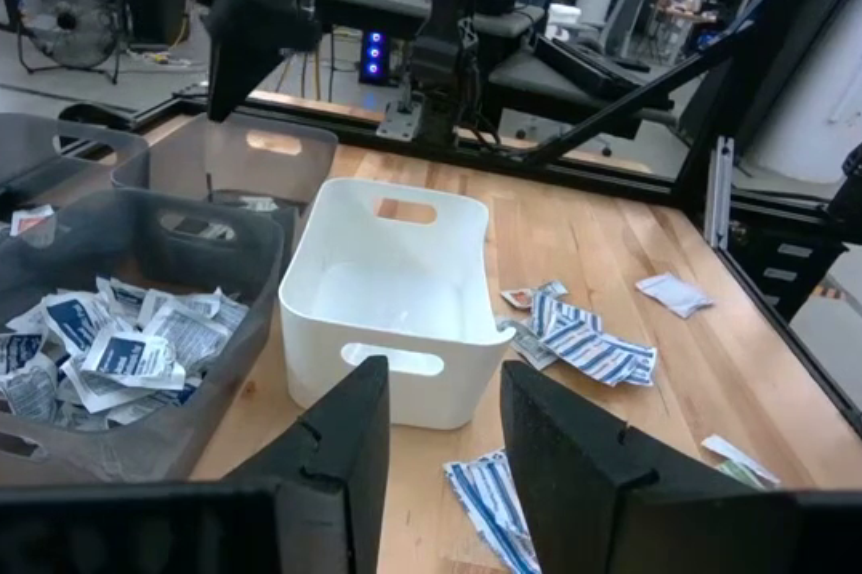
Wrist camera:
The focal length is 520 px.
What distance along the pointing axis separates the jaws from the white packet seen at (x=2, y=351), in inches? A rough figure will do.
6 inches more.

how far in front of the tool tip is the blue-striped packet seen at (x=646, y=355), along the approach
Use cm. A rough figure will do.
23 centimeters from the fingertips.

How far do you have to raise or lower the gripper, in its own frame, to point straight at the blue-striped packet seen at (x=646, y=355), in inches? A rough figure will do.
Go 4 inches down.

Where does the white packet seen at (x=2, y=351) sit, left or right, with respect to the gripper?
Pretty sure it's left.

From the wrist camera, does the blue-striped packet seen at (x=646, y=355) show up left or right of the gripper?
Looks like right.

